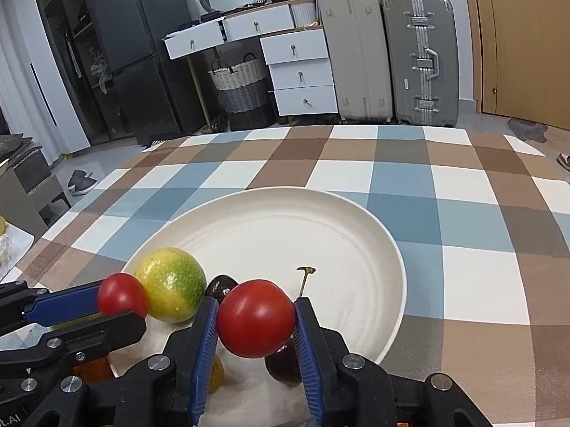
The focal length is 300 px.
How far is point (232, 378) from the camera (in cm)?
15.3
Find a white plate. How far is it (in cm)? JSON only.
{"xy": [263, 233], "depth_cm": 24.1}
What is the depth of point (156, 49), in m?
1.59
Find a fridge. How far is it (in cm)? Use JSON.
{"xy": [137, 2], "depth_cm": 135.4}
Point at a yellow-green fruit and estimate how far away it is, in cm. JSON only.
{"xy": [171, 278], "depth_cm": 16.9}
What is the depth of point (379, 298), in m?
0.16
